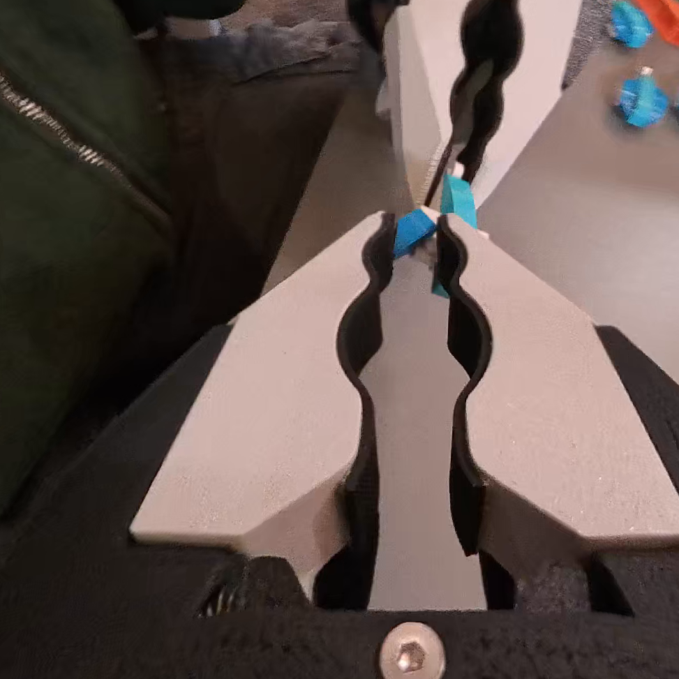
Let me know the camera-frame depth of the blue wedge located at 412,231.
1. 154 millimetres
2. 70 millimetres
1
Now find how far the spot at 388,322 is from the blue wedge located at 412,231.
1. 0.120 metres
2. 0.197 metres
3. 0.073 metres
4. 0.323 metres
3
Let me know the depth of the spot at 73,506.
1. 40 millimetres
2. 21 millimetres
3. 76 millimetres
3
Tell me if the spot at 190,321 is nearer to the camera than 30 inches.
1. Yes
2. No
1
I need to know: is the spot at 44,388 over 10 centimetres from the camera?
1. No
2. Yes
2
